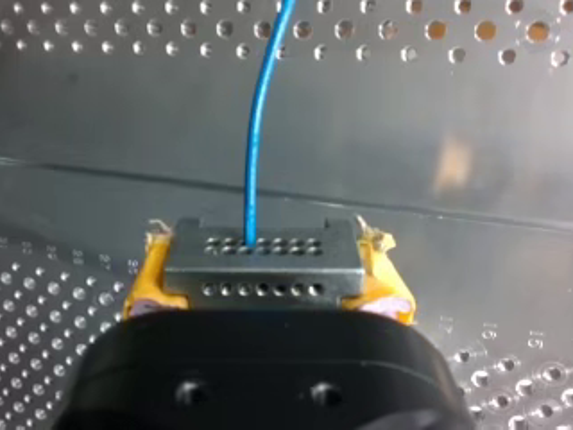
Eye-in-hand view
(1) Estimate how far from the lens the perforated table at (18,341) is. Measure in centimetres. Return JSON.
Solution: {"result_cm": 39.8}
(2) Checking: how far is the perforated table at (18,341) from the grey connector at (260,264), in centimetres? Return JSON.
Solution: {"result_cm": 35.6}
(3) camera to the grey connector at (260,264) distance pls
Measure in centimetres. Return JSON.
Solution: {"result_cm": 11.3}
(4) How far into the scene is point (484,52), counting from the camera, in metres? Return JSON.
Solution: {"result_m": 0.254}
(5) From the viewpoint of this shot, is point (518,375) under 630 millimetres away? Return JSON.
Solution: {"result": true}
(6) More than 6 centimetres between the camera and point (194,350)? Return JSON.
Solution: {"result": true}
